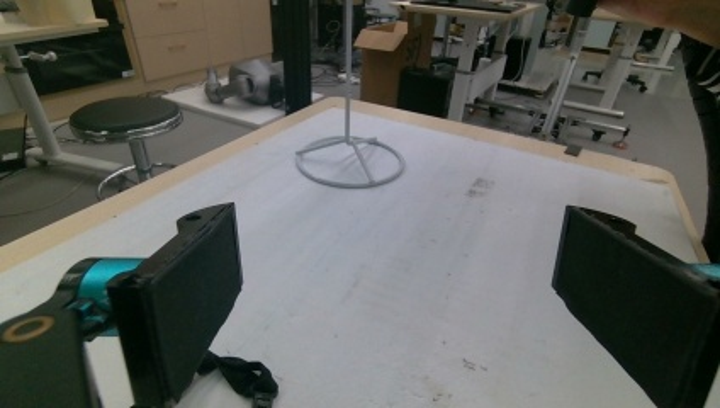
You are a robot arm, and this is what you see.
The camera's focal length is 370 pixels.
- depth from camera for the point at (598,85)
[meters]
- 3.136 m
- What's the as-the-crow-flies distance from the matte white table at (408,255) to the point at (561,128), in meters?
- 2.353 m
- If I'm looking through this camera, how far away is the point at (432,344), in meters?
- 0.252 m
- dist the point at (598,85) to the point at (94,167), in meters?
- 3.651 m
